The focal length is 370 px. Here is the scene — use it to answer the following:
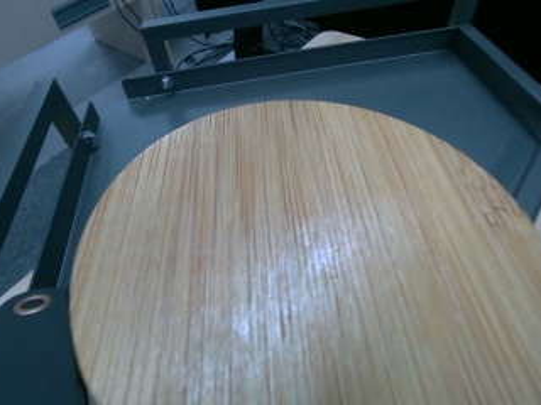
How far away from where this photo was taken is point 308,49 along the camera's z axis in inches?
11.37

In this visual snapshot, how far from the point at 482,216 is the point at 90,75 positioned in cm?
203.9

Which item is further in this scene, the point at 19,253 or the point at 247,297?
the point at 19,253

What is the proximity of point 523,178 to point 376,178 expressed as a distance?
165 mm

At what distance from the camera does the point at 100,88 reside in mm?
1690

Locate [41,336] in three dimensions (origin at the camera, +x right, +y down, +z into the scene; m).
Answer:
(-0.041, 0.024, 0.063)

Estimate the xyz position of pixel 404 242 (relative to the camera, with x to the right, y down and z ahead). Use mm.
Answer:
(25, 7, 70)

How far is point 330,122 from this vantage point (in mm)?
91

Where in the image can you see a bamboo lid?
(315, 260)

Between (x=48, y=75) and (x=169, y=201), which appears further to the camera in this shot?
(x=48, y=75)

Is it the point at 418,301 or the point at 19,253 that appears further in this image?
the point at 19,253

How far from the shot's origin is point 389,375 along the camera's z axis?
5.6 cm

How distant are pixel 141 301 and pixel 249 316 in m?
0.019

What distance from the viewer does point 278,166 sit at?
3.24 inches

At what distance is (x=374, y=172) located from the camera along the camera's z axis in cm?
8.1

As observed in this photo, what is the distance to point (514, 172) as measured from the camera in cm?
21.1

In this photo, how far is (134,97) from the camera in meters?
0.291

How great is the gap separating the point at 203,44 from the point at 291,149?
1.923 metres
